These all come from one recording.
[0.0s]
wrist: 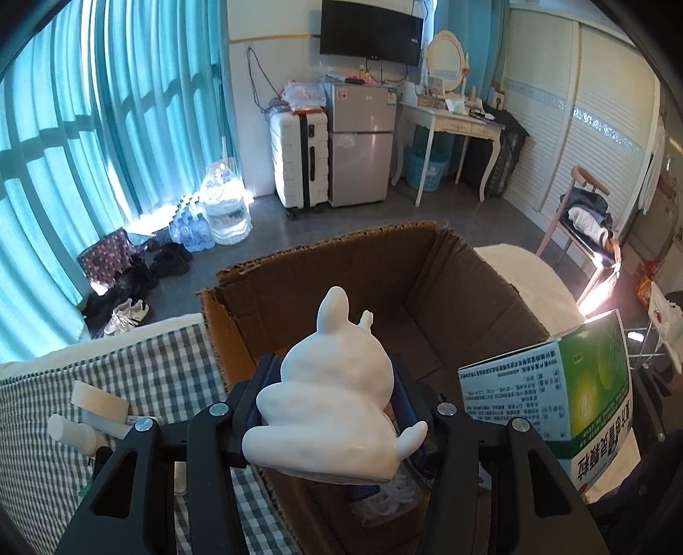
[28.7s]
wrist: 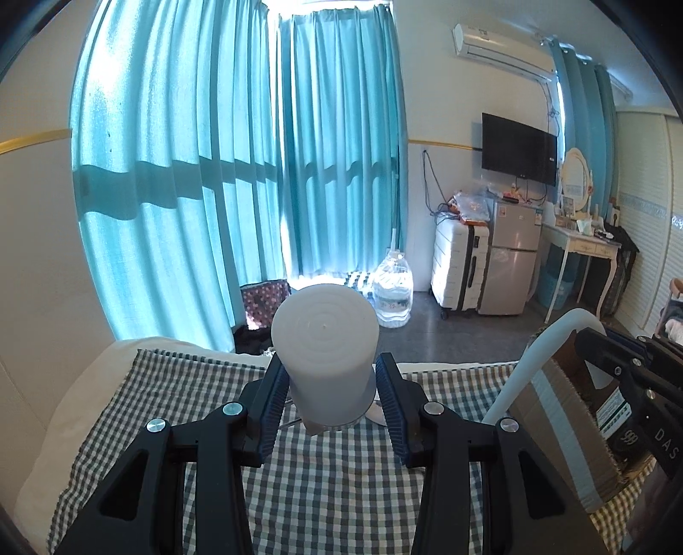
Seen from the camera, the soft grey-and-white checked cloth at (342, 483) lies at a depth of 282 mm.
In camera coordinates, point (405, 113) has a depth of 1473 mm.
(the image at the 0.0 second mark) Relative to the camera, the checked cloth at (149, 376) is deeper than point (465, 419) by 200 mm.
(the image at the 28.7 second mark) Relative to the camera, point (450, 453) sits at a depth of 56 mm.
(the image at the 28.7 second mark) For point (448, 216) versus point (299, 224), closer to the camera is point (448, 216).
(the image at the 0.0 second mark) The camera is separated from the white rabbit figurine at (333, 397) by 68 mm.
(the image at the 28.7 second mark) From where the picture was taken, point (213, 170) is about 1023 mm away.
